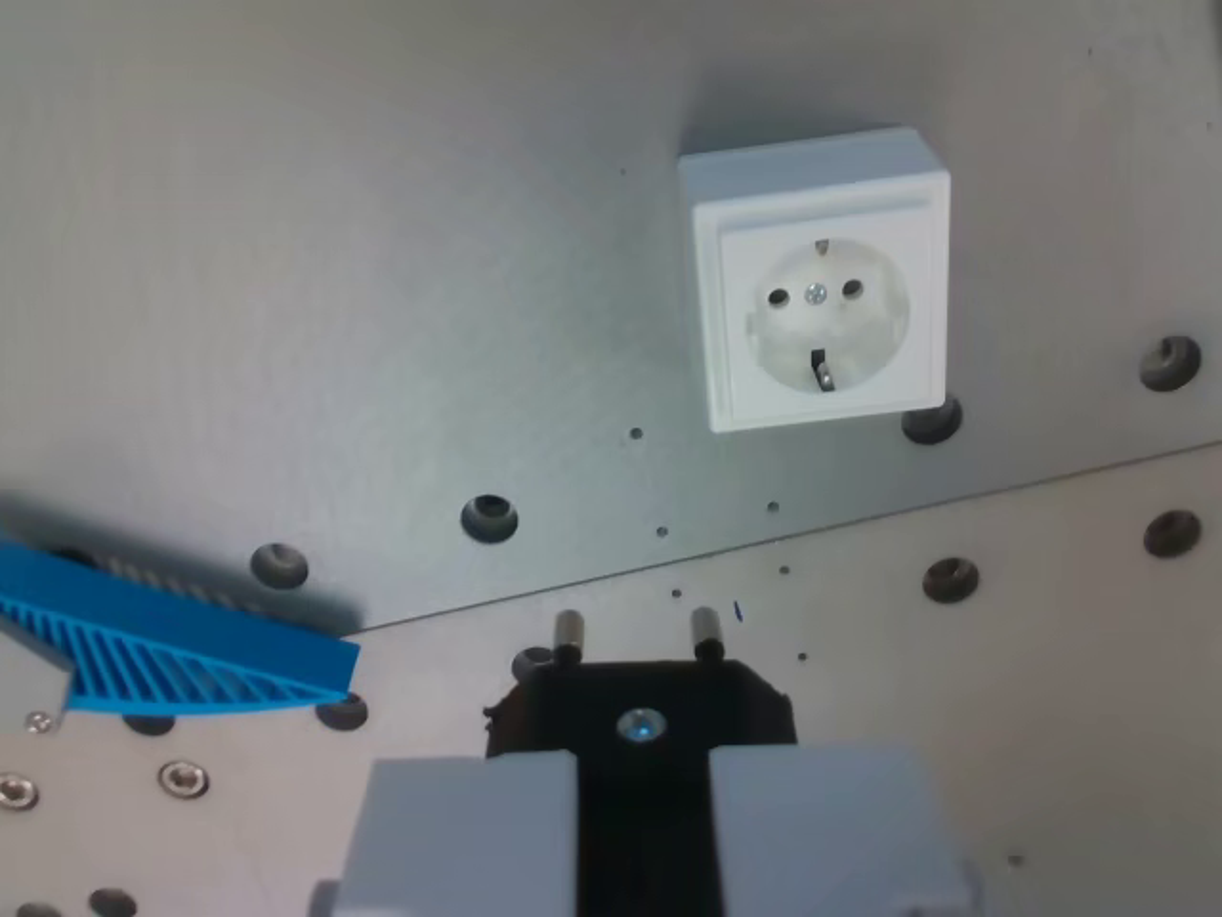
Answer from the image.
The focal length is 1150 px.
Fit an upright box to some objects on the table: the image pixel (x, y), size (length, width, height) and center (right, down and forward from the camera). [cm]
1. white power socket: [820, 268]; [6.1, 6.0, 5.3]; [5.2, -4.9, 30.4] cm

